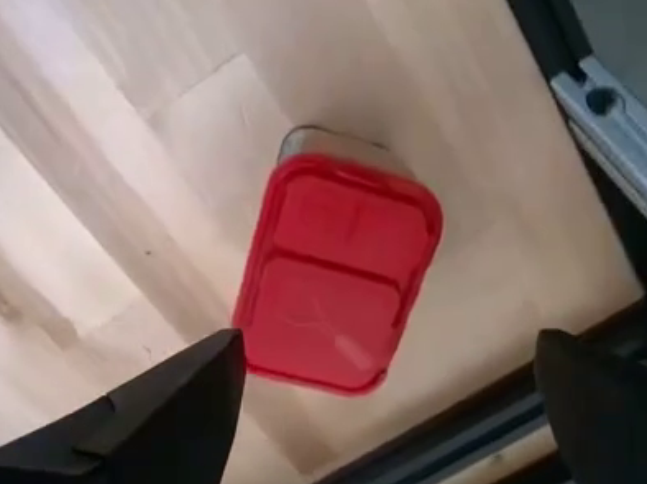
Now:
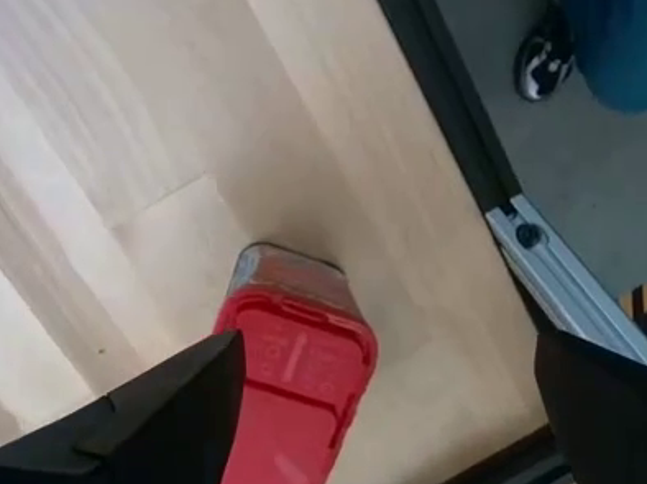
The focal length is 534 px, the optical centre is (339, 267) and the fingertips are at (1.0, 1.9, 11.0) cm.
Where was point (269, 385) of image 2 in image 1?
[323, 260]
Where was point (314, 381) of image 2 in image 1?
[374, 253]
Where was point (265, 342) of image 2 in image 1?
[317, 213]
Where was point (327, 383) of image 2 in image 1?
[388, 255]
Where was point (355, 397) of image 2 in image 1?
[419, 272]
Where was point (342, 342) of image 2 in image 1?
[403, 209]
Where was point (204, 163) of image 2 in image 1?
[238, 41]
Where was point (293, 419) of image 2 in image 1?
[352, 296]
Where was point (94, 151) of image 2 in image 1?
[119, 34]
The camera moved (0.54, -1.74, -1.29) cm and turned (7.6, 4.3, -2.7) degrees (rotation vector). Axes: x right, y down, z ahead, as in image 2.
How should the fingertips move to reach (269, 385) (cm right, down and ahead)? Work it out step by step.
In image 1: (323, 260)
Lens distortion: small
Corrected for the turn = (323, 260) rotated by (-7.6, -4.3, 2.7) degrees = (281, 330)
Disparity in y = 330 - 385 = -55 px
Pixels from centre = 330 - 267 = 63 px
Depth = (focal length * move down - pixels from centre * move ahead) / disparity = (534 * (-1.74) - 63 * (-1.29)) / (-55) = (-929.16 - (-81.27)) / (-55) = -847.89 / (-55) = 15.4 cm
Right of the camera = (x - centre x) * depth / focal length = (269 - 339) * 15.4 / 534 = -2.0 cm
Down from the camera = (y - centre y) * depth / focal length = (385 - 267) * 15.4 / 534 = 3.4 cm
Offset = (right, down, depth) - fingertips = (-2.0, 3.4, 15.4) - (1.0, 1.9, 11.0) = (-3.0, 1.5, 4.4) cm
If I closed now, would that point be between the fingertips? no
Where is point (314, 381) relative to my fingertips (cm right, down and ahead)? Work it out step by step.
In image 1: (374, 253)
Lens distortion: small
Corrected for the turn = (374, 253) rotated by (-7.6, -4.3, 2.7) degrees = (333, 325)
Disparity in y = 325 - 381 = -56 px
Pixels from centre = 325 - 267 = 58 px
Depth = (focal length * move down - pixels from centre * move ahead) / disparity = (534 * (-1.74) - 58 * (-1.29)) / (-56) = (-929.16 - (-74.82)) / (-56) = -854.34 / (-56) = 15.3 cm
Right of the camera = (x - centre x) * depth / focal length = (314 - 339) * 15.3 / 534 = -0.7 cm
Down from the camera = (y - centre y) * depth / focal length = (381 - 267) * 15.3 / 534 = 3.3 cm
Offset = (right, down, depth) - fingertips = (-0.7, 3.3, 15.3) - (1.0, 1.9, 11.0) = (-1.7, 1.4, 4.3) cm
If I closed now, would that point be between the fingertips? no
